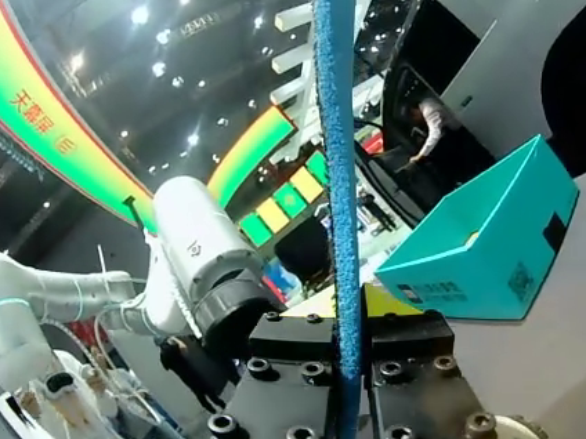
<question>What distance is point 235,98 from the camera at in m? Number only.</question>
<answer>6.74</answer>
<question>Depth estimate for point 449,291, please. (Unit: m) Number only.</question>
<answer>0.40</answer>
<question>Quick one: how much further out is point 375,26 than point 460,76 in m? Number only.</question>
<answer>4.86</answer>
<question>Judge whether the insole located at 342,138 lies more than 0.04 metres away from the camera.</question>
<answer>yes</answer>
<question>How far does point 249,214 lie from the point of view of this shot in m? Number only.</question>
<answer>7.58</answer>
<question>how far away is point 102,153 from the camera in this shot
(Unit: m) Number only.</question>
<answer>5.30</answer>
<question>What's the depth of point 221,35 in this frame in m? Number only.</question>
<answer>5.13</answer>
